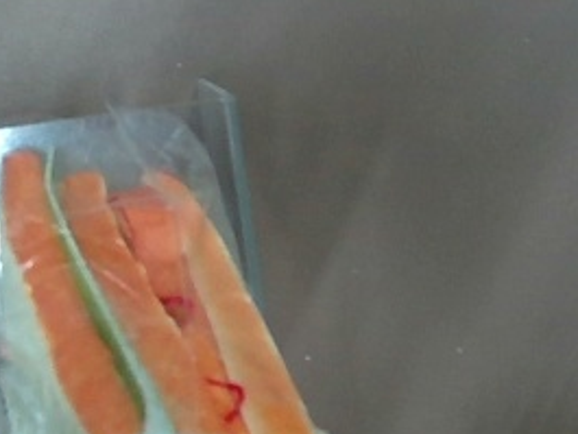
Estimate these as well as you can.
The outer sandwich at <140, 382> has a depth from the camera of 15.1 centimetres.
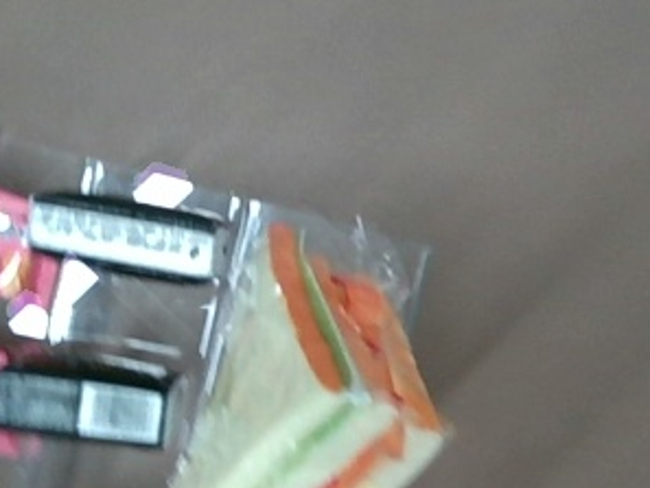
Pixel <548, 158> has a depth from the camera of 49.1 centimetres.
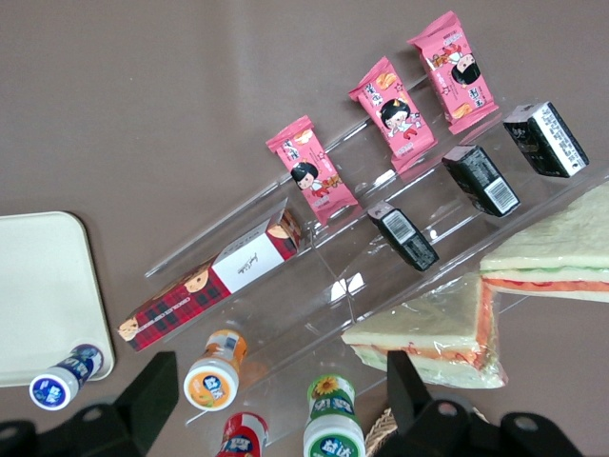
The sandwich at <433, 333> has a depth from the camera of 30.3 centimetres.
